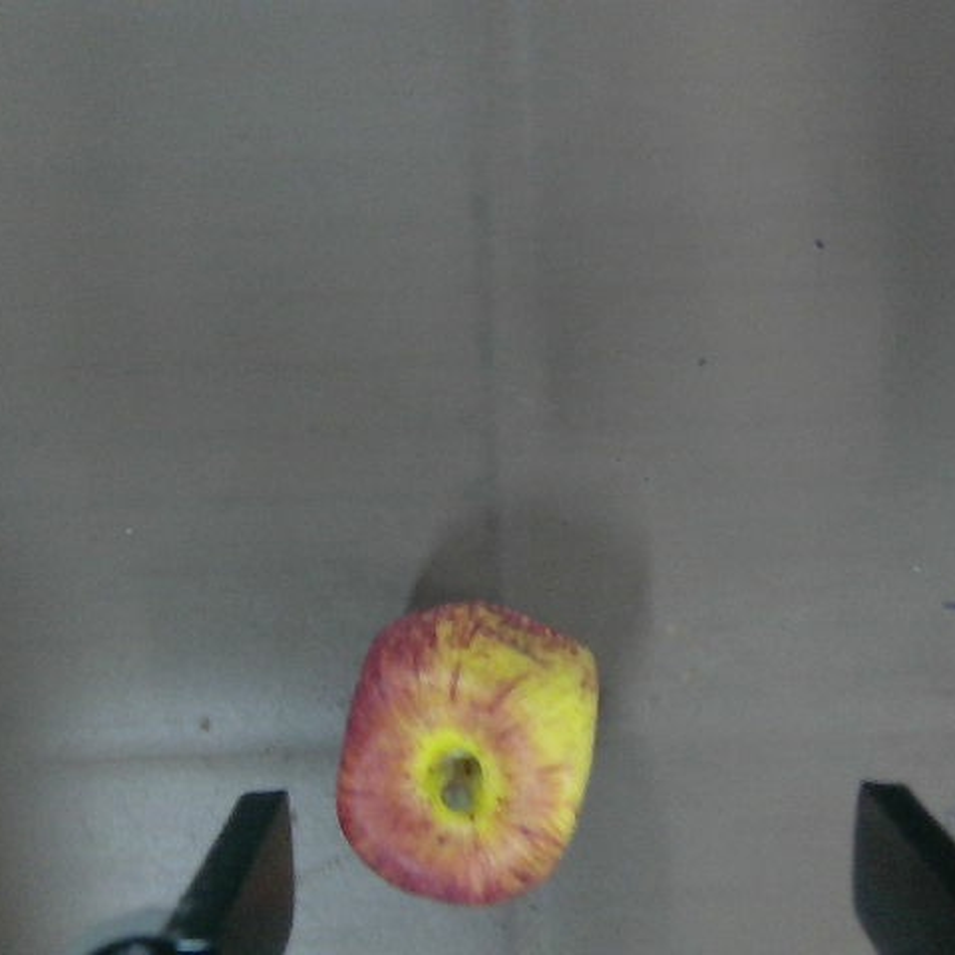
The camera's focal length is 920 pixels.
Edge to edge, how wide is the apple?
5.6 centimeters
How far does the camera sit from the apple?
21.0 centimeters
